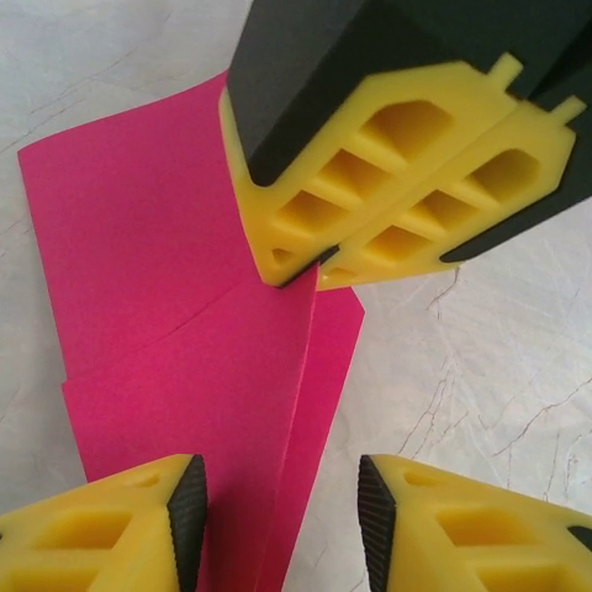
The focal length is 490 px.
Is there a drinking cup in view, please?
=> No, there is no drinking cup in view.
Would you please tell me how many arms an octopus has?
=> An octopus has eight arms.
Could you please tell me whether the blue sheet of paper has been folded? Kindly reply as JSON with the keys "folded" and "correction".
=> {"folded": true, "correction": "The paper is bright pink, not blue."}
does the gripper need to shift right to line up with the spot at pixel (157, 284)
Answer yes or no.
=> No
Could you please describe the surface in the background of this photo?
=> It is a pale grey surface with a marble-like pattern of darker veins.
